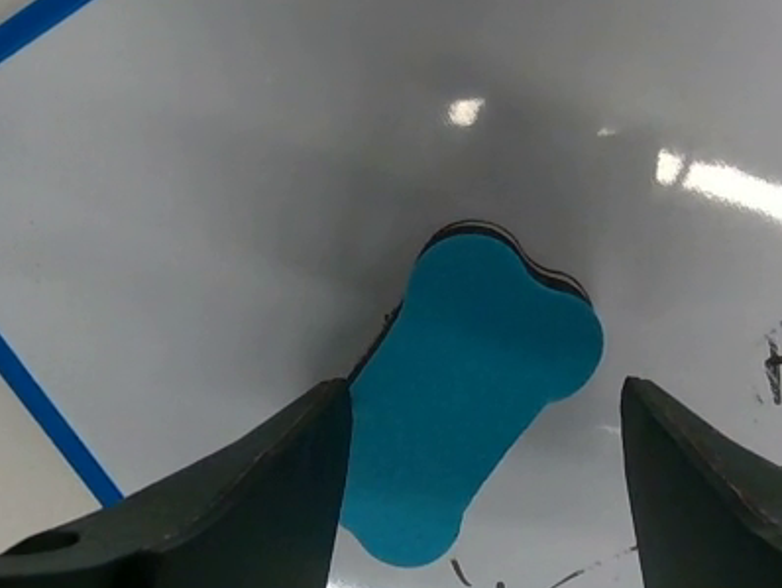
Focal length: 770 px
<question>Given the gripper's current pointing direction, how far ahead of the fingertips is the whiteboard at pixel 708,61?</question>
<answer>5.6 cm in the pointing direction.</answer>
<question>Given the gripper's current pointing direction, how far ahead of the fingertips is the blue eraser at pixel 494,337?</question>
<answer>0.8 cm in the pointing direction.</answer>
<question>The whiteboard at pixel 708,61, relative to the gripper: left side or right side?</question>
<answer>Right!</answer>
